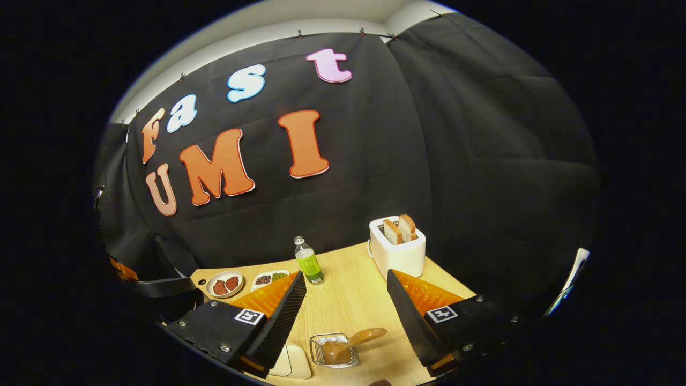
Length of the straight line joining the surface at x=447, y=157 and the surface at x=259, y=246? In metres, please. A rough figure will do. around 1.03 meters
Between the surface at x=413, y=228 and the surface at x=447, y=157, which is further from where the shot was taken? the surface at x=447, y=157
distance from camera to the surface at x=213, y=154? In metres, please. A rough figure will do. around 0.58 meters
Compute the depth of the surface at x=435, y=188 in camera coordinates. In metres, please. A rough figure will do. around 0.80 meters
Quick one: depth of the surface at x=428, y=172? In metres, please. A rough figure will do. around 0.83 meters
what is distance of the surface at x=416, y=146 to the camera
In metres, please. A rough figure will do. around 0.78 meters
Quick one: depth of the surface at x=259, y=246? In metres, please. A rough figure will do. around 0.74 meters
